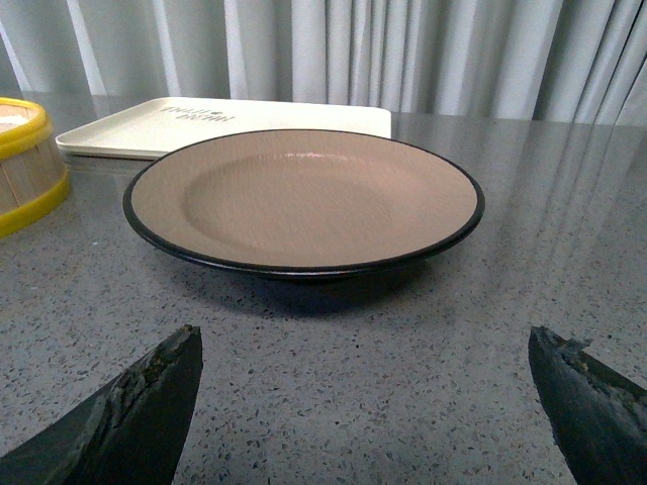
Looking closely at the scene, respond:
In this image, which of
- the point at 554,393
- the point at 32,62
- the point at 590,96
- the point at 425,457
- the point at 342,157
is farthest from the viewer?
the point at 32,62

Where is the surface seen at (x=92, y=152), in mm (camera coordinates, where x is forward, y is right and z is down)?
(443, -257, -106)

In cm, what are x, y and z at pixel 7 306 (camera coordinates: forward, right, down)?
(22.4, -17.8, 3.3)

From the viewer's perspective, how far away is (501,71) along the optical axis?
643mm

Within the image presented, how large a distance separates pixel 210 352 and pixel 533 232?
0.254m

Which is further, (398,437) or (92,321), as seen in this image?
(92,321)

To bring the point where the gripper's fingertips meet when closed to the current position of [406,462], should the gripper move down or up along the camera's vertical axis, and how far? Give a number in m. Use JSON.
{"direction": "down", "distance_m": 0.058}

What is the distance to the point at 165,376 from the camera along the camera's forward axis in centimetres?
8.0

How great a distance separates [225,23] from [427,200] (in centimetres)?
51.9

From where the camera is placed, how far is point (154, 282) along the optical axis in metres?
0.244

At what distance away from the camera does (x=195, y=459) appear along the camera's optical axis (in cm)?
14.9

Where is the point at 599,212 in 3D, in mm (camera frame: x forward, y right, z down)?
(347, 240, -30)

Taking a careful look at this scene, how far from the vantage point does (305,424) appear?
0.163m

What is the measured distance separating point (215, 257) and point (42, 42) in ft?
2.724

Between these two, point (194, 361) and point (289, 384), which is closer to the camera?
point (194, 361)

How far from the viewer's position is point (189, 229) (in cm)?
21.8

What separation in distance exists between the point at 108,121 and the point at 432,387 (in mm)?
560

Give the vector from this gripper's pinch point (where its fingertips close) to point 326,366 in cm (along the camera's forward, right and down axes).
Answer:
(8.9, -0.7, 3.3)

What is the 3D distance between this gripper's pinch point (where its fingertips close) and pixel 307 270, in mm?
76

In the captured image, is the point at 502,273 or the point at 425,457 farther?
the point at 502,273

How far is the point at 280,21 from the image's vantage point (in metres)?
0.638

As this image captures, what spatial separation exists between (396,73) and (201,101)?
0.330m

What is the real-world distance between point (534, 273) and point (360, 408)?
161mm

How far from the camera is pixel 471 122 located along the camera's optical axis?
0.622 metres

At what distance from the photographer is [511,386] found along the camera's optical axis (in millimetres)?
181

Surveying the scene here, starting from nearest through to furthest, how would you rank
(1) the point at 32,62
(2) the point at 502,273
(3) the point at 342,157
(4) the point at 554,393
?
(4) the point at 554,393 < (2) the point at 502,273 < (3) the point at 342,157 < (1) the point at 32,62

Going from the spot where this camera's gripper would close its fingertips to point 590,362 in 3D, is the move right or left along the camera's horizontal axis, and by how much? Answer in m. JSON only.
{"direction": "right", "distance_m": 0.048}
